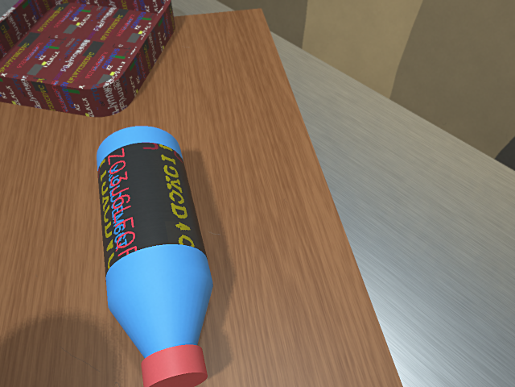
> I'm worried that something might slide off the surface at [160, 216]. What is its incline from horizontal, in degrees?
17 degrees
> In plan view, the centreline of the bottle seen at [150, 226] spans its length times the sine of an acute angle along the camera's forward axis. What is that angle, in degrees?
74 degrees
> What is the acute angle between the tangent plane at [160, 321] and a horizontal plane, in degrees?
26 degrees
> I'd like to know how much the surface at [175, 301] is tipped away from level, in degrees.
34 degrees
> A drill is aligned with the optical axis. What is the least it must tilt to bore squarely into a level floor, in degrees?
37 degrees
